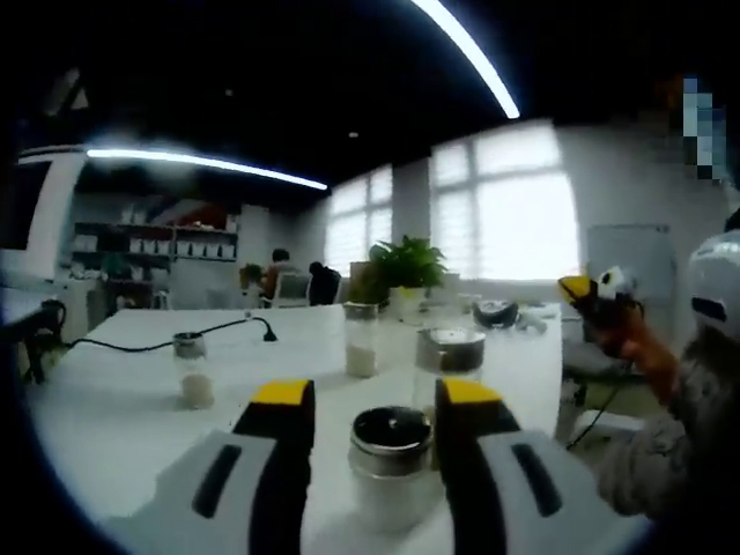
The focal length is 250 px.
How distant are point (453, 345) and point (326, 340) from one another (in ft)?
1.67

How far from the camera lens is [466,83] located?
186.4cm

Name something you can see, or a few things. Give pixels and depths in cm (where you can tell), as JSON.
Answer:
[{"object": "black cable", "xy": [139, 348]}, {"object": "metal shaker lid", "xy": [391, 429], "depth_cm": 10.2}, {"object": "white counter", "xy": [117, 406]}]

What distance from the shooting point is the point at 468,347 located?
15.5 cm

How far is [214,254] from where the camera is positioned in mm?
4093

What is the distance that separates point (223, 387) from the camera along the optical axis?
27.3 centimetres

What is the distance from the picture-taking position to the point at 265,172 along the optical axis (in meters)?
3.39

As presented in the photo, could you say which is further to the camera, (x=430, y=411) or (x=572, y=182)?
(x=572, y=182)

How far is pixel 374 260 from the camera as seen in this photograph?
1.15 metres

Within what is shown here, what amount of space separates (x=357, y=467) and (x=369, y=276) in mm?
1056

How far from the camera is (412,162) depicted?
123.83 inches

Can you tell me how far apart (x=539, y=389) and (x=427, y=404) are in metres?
0.26

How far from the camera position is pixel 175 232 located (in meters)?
3.49

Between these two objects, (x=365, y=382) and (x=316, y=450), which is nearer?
(x=316, y=450)

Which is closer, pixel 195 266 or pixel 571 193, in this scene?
pixel 195 266

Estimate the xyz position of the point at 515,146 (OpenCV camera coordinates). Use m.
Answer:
(1.536, -1.417, 2.083)

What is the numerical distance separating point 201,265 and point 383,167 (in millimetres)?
3091

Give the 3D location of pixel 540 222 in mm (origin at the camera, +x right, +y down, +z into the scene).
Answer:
(1616, -508, 1946)
